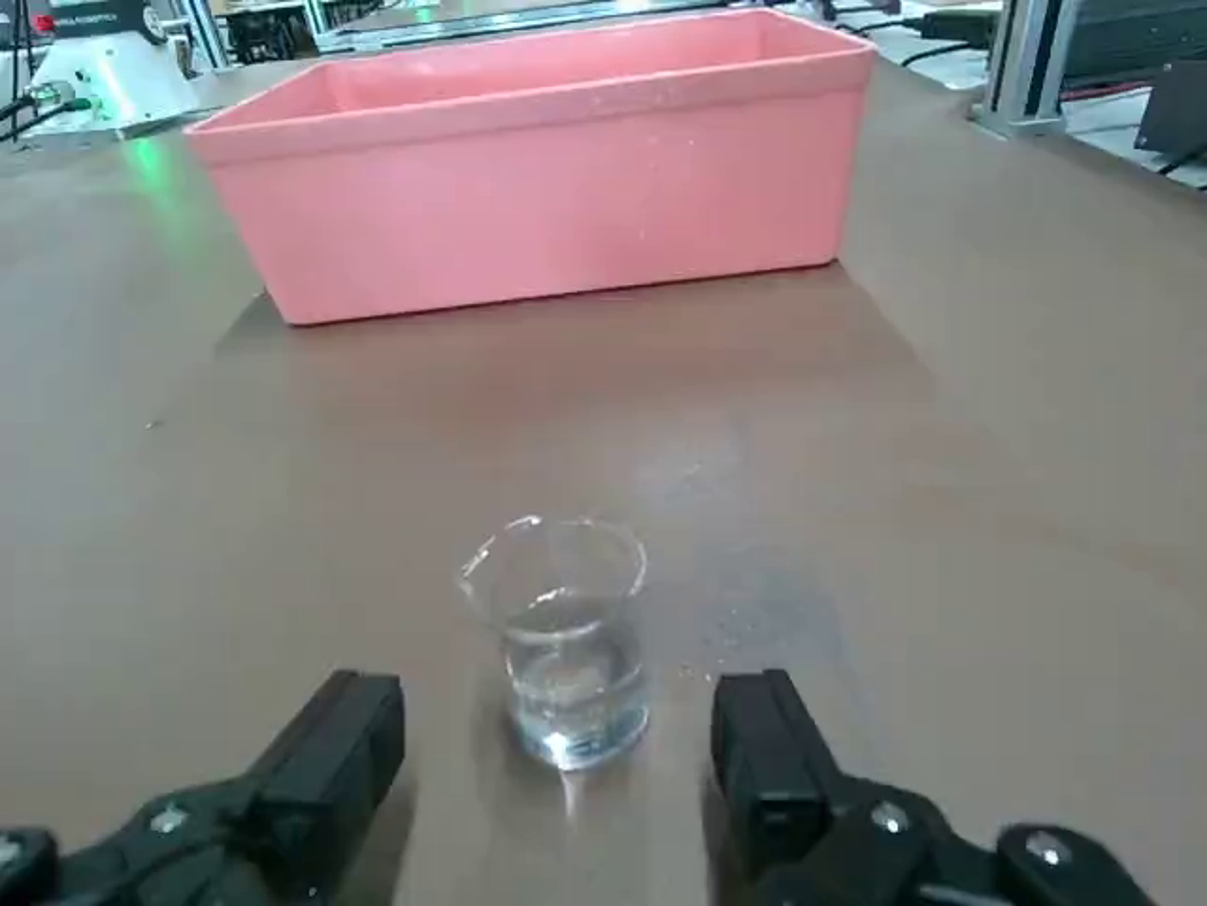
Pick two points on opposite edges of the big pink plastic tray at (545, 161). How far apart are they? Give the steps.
Physical size ≈ 30.3 cm
Edges: (223, 200), (858, 126)
Size in the image = sqrt((858 - 223)^2 + (200 - 126)^2) = 639 px
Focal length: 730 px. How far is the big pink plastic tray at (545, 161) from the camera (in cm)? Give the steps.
Depth = focal length * physical size / size in the image = 730 * 30.3 / 639 = 34.6 cm
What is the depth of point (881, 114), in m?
0.658
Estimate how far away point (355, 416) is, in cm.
31.1
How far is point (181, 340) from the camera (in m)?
0.398
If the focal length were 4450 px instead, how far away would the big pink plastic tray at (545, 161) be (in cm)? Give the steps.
Depth = focal length * physical size / size in the image = 4450 * 30.3 / 639 = 211.0 cm
